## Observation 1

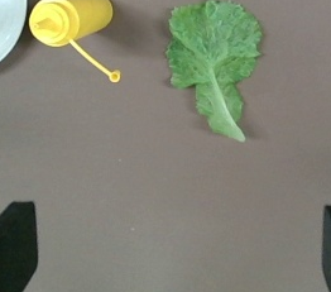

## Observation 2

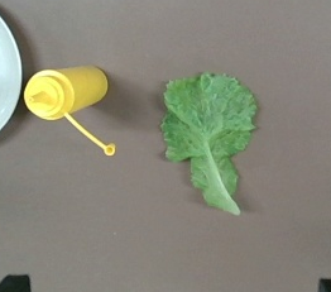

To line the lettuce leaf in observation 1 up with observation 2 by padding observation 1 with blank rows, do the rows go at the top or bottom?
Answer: Top.
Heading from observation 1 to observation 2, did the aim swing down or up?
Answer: Up.
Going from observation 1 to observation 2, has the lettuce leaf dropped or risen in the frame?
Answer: Dropped.
